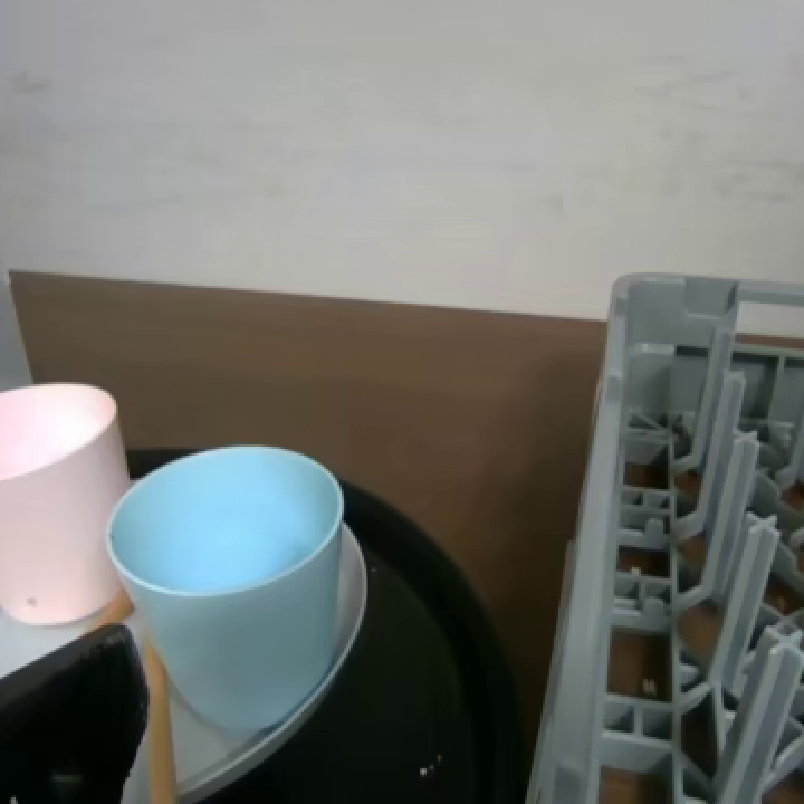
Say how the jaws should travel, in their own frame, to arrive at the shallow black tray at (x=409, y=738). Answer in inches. Left 1.1 in, down 6.1 in and forward 4.7 in.
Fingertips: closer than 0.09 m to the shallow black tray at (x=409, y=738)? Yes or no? No.
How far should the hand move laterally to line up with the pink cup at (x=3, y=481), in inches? Left 6.8 in.
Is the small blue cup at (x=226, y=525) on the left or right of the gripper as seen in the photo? Left.
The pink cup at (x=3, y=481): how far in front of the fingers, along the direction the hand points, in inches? 5.9 in.
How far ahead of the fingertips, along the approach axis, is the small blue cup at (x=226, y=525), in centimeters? 16.0 cm.
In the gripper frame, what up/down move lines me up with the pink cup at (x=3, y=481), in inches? Down 2.5 in.
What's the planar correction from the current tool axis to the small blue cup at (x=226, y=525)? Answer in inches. Left 3.9 in and down 3.5 in.
